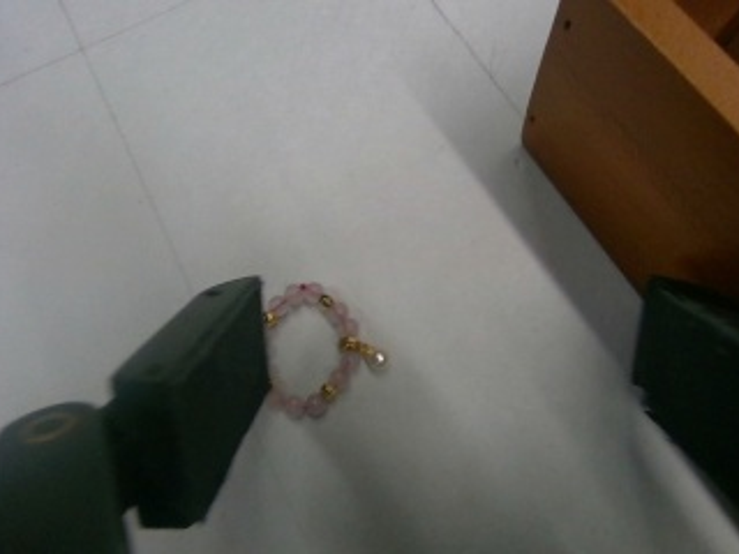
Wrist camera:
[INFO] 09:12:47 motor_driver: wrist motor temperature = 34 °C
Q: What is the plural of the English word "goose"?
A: Geese.
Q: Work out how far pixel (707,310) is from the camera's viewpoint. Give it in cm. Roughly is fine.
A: 7
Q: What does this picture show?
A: A pink beaded bracelet with gold-coloured accents lies on a pale surface between two dark gripper jaws, with part of a brown wooden box at the upper right.
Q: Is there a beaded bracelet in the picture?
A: Yes, there is.
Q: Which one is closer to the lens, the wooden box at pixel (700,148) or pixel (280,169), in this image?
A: wooden box at pixel (700,148)
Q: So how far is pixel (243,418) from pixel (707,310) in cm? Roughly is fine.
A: 7
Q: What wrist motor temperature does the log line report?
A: The log line reports a wrist motor temperature of 34 °C.
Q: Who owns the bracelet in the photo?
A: The photo can't tell me who owns the bracelet.
